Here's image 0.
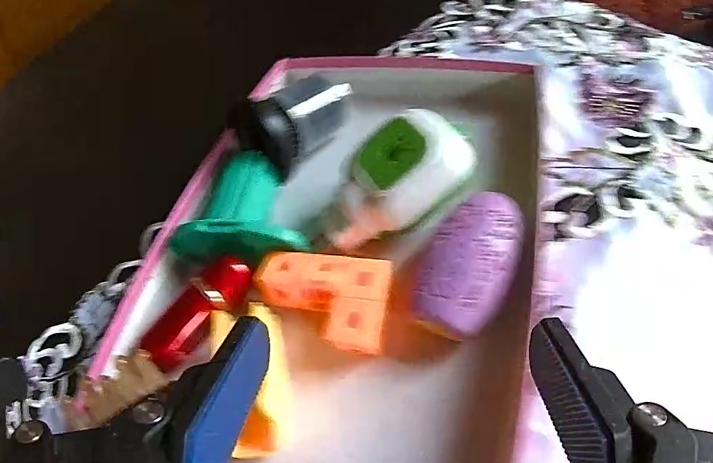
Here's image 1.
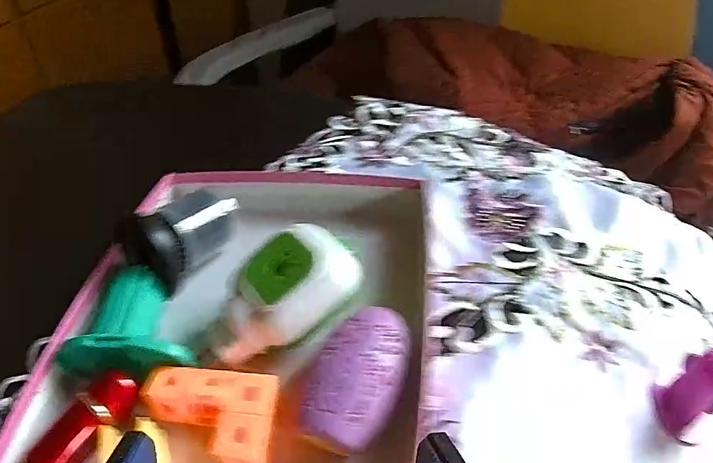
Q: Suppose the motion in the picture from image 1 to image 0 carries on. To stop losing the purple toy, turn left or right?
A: right
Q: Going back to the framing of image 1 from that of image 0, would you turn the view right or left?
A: right
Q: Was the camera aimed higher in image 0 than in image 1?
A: no
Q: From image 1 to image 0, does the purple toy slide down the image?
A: no
